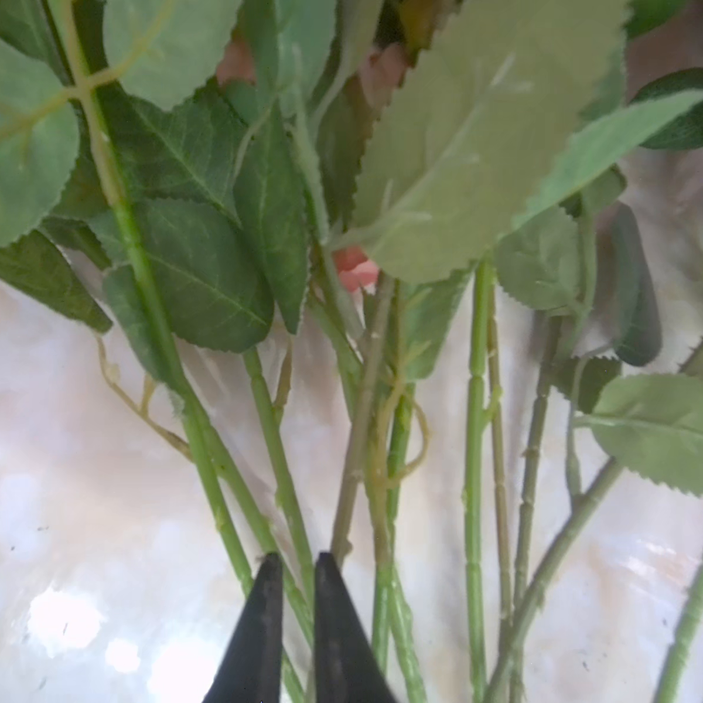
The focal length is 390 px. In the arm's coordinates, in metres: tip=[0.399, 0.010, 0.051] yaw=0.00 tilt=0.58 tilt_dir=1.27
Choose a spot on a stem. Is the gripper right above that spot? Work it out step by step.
Stem: pixel (277, 450)
Going straight down, the gripper lands at: (277, 520)
Gap right in the image ≈ -0.001 m
Gap up in the image ≈ 0.023 m
Image right, in the arm's axes = (cos(yaw), sin(yaw)) = (cos(0.00), sin(0.00)) = (1.000, 0.000)
Image up, in the arm's axes = (-sin(yaw), cos(yaw)) = (0.000, 1.000)
Move = gap right × image right + gap up × image up = -0.001 × (1.000, 0.000) + 0.023 × (0.000, 1.000) = (-0.001, 0.023) m
Target = tip + move = (0.399, 0.010) + (-0.001, 0.023) = (0.398, 0.033) m
Distance to move = √((-0.001)² + 0.023²) = 0.023 m
Lined up (within 0.02 m)? 0.023 ≥ 0.02, so no
